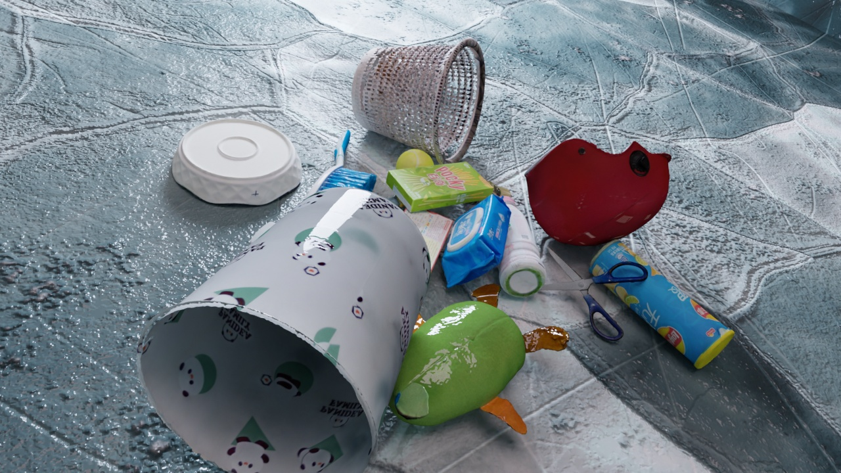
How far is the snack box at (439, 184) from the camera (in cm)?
97.3
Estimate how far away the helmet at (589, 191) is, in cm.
96.3
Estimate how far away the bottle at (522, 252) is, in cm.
93.6
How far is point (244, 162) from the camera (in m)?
0.955
